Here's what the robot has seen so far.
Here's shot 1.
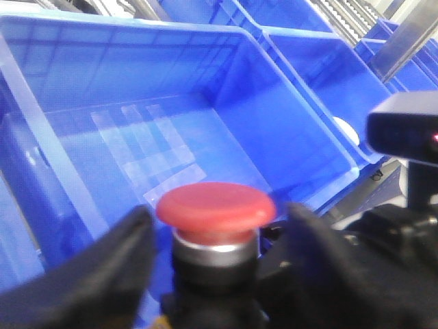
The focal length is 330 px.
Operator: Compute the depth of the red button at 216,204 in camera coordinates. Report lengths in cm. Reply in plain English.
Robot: Along the camera's viewing axis, the red button at 216,204 is 10.8 centimeters out.
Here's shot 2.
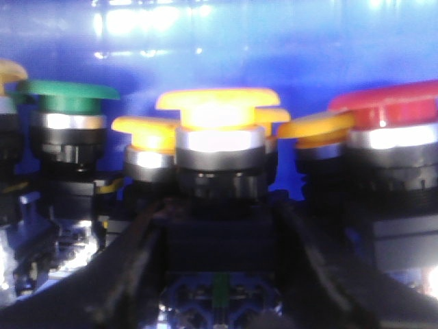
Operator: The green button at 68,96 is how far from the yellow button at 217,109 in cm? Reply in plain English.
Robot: The distance from the yellow button at 217,109 to the green button at 68,96 is 6.2 centimeters.
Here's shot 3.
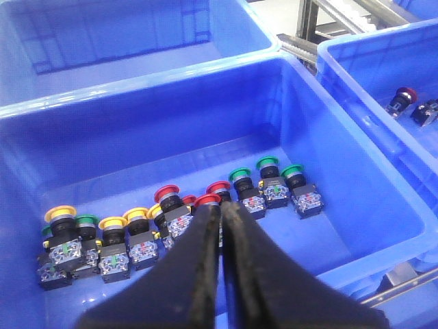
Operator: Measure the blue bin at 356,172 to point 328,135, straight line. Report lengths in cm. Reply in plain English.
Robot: Between the blue bin at 356,172 and point 328,135, the distance is 6.3 centimeters.
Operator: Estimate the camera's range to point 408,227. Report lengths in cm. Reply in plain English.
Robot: The distance from the camera to point 408,227 is 34.6 centimeters.
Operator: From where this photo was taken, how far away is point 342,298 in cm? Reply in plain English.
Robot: From where the picture was taken, point 342,298 is about 6.3 centimeters away.
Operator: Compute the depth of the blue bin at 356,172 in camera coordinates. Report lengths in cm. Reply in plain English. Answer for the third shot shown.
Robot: Seen from the camera, the blue bin at 356,172 lies at a depth of 40.6 centimeters.
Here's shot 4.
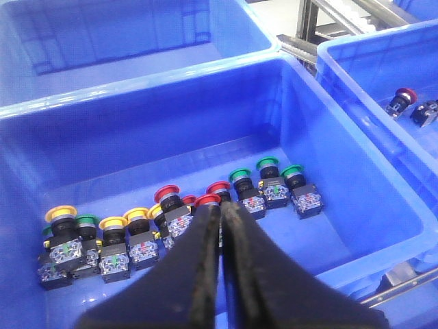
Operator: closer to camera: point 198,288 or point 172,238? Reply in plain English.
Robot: Of point 198,288 and point 172,238, the camera is closer to point 198,288.
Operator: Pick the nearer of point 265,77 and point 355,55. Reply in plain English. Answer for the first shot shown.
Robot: Of point 265,77 and point 355,55, the camera is closer to point 265,77.
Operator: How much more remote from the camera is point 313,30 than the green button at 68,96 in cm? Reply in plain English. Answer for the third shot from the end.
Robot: With the green button at 68,96 set to zero depth, point 313,30 sits at 2.6 centimeters.
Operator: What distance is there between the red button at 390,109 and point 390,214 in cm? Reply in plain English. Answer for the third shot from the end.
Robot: In the real scene, the red button at 390,109 and point 390,214 are separated by 3.1 centimeters, point to point.
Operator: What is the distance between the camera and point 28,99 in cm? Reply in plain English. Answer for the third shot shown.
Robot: Point 28,99 has a depth from the camera of 60.8 centimeters.
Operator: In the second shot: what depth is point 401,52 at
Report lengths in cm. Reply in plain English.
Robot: The picture puts point 401,52 at a depth of 15.0 centimeters.
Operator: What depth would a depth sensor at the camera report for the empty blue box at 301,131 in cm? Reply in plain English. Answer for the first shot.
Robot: The camera sees the empty blue box at 301,131 at a depth of 58.4 centimeters.
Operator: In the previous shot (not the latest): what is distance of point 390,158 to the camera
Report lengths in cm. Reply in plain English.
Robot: From where the picture was taken, point 390,158 is about 41.2 centimeters away.
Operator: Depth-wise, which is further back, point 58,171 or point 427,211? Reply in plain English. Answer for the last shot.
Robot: Given point 58,171 and point 427,211, the farther one from the lens is point 58,171.
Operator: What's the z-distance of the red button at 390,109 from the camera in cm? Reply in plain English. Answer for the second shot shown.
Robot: From the lens, the red button at 390,109 is about 9.8 centimeters away.
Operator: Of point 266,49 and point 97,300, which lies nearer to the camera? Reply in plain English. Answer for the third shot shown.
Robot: Between point 97,300 and point 266,49, the nearer to the camera turns out to be point 97,300.
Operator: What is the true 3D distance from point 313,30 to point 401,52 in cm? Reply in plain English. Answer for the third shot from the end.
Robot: Point 313,30 and point 401,52 are 4.0 centimeters apart.
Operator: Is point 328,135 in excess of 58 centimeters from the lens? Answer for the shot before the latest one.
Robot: Nope.
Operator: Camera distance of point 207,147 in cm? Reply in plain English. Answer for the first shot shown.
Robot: In camera coordinates, point 207,147 has a depth of 62.0 centimeters.
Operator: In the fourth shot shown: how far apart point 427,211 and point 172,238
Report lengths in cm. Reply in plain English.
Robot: The Euclidean distance from point 427,211 to point 172,238 measures 29.1 centimeters.
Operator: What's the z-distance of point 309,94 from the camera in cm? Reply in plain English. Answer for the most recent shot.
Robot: Looking through the camera, point 309,94 is about 46.0 centimeters away.
